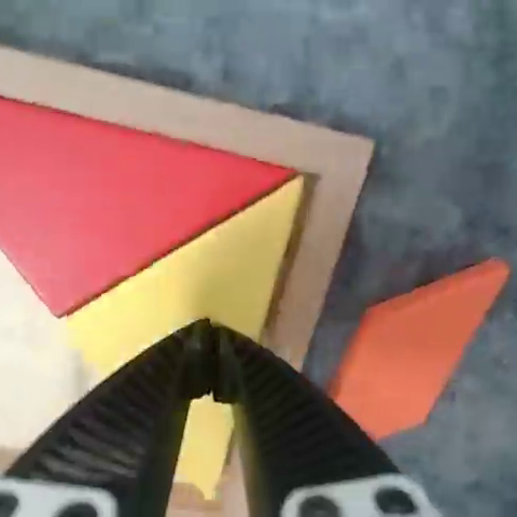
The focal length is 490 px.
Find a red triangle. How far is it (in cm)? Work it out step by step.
Position in the image: (84, 199)
Edges: (48, 305), (94, 120)
Size in the image = sqrt((94 - 48)**2 + (305 - 120)**2) = 191 px
Actual size ~ 4.8 cm
Depth = focal length * actual size / size in the image = 490 * 4.8 / 191 = 12.3 cm
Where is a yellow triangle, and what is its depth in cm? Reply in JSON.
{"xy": [219, 277], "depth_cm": 12.4}
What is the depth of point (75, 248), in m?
0.120
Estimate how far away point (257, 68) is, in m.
0.112
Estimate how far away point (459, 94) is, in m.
0.111
